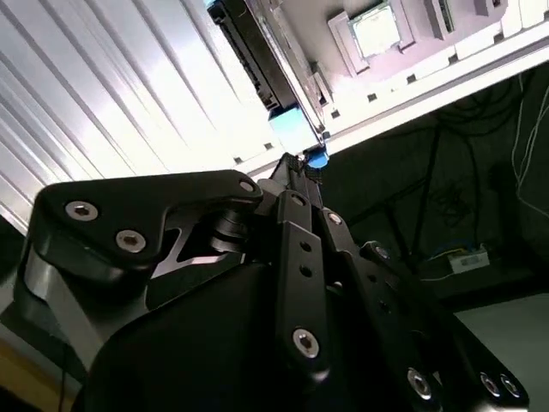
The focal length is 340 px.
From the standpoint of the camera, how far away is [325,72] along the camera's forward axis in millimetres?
322

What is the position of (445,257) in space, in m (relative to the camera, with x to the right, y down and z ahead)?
(0.739, 0.229, 1.445)

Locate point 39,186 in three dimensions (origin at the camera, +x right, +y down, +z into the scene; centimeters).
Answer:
(-29.7, -2.2, 42.7)

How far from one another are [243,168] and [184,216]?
30.3cm

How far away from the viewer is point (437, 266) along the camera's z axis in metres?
1.47

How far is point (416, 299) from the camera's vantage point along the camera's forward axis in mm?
103

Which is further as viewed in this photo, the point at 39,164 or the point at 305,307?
the point at 39,164

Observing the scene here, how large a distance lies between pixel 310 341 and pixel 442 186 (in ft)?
4.45

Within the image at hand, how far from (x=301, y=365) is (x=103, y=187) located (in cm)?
6.0

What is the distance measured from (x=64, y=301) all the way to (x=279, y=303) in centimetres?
4.4

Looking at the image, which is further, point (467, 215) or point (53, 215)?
point (467, 215)

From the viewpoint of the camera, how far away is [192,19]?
0.31m

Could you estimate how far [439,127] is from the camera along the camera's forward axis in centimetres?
115.4

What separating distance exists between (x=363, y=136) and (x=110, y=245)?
0.33 meters

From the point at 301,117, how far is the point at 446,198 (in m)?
1.27

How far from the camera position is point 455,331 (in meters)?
0.09

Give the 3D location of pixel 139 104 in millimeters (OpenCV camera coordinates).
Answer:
(-142, -106, 359)

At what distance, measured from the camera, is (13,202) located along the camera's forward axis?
44.3cm

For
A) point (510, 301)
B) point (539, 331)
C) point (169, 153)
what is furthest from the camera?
point (510, 301)

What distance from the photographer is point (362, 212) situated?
1.34m

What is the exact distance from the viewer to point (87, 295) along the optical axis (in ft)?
0.23

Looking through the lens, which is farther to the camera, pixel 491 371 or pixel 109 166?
pixel 109 166

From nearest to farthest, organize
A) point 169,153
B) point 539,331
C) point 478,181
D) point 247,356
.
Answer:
point 247,356
point 169,153
point 478,181
point 539,331
